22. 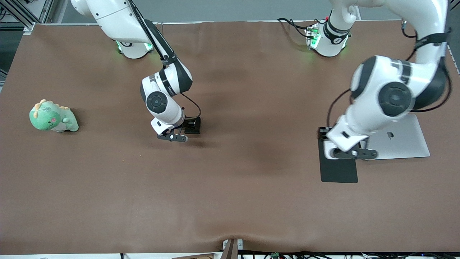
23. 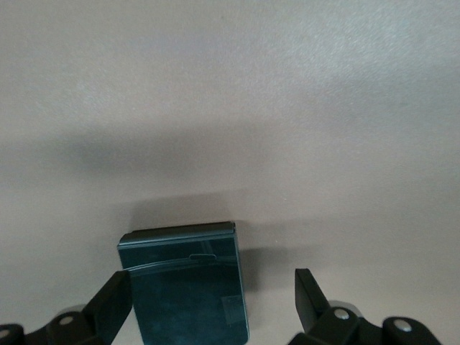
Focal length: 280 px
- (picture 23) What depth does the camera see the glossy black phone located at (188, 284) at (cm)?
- 17.2 centimetres
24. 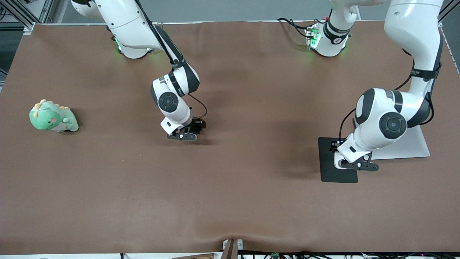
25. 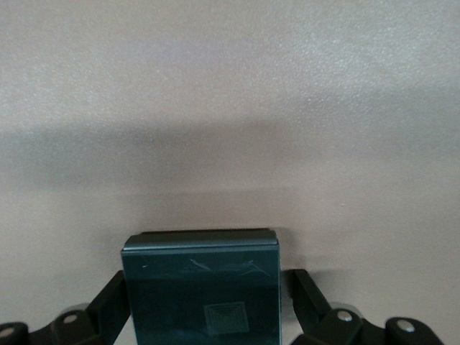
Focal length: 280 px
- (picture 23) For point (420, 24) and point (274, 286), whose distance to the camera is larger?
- Point (274, 286)
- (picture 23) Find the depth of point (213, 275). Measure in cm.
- 17.0 centimetres
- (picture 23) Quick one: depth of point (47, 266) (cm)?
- 19.1 centimetres
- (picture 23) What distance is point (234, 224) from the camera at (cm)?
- 17.6 centimetres
